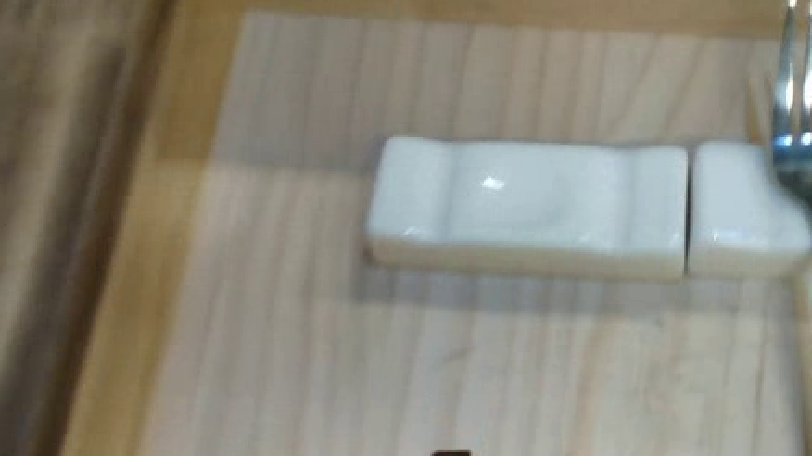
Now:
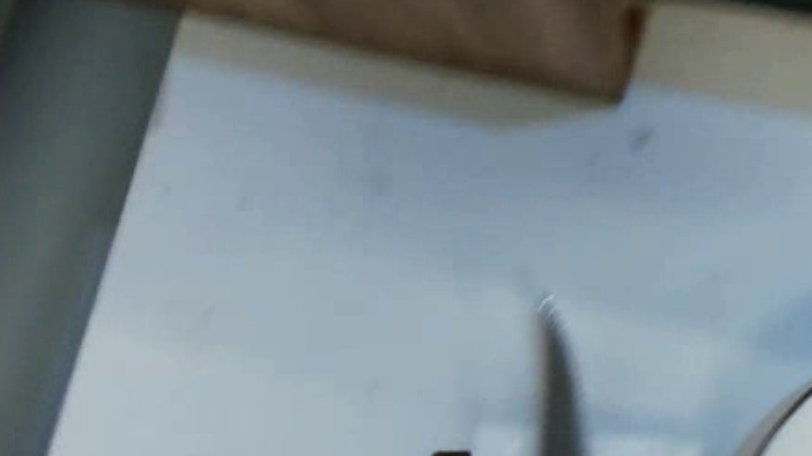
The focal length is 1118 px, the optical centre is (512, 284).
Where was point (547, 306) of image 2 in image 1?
out of view
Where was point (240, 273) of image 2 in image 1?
out of view
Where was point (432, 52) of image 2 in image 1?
out of view
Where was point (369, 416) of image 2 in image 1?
out of view
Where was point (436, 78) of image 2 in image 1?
out of view
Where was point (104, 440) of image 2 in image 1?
out of view
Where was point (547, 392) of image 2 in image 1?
out of view
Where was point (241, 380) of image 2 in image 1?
out of view
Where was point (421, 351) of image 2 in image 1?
out of view
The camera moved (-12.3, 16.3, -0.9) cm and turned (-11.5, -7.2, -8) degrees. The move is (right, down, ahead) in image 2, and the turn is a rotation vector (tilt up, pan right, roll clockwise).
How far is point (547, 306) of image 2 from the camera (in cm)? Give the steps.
In image 1: out of view, so can't triangulate
Depth by eye: about 38.2 cm
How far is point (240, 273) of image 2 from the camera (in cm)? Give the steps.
In image 1: out of view, so can't triangulate
Depth by eye: about 40.5 cm
